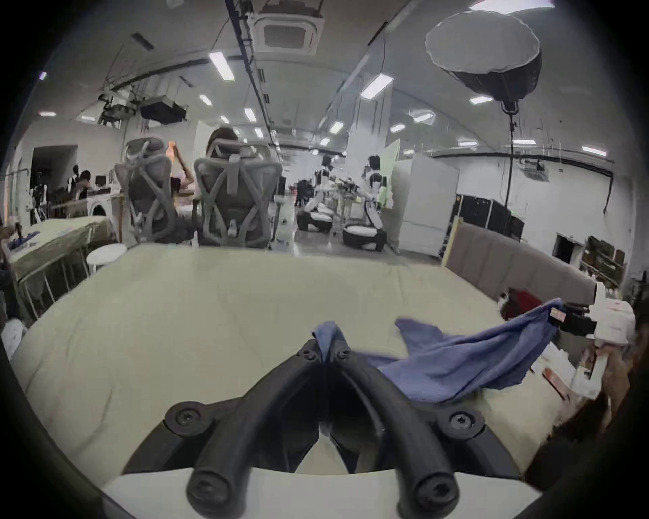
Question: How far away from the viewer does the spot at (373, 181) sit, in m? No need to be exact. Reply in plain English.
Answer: From where the picture was taken, the spot at (373, 181) is about 2.68 m away.

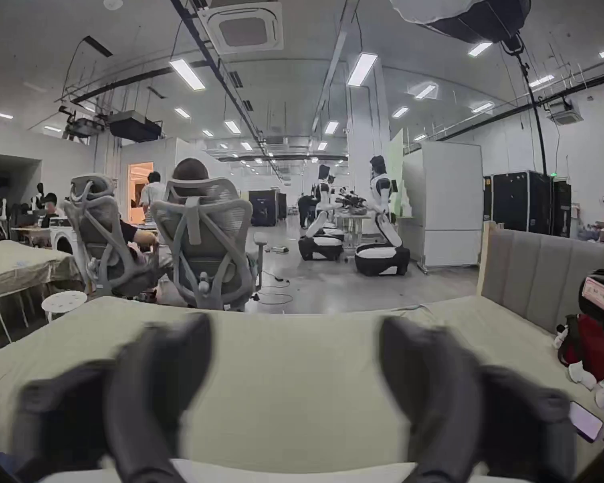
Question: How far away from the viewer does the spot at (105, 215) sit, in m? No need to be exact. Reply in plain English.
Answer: From where the picture was taken, the spot at (105, 215) is about 0.97 m away.

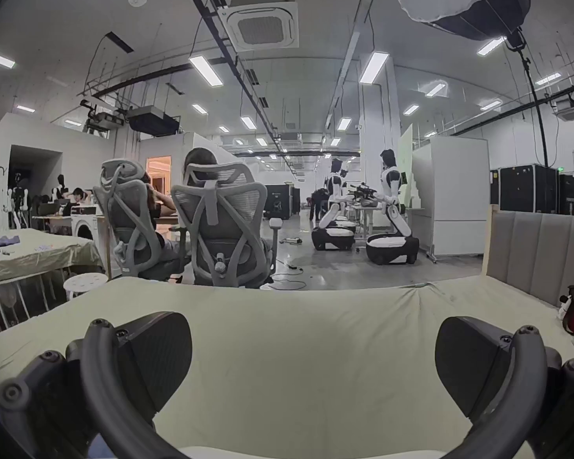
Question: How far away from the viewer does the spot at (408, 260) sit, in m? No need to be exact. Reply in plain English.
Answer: From where the picture was taken, the spot at (408, 260) is about 2.58 m away.

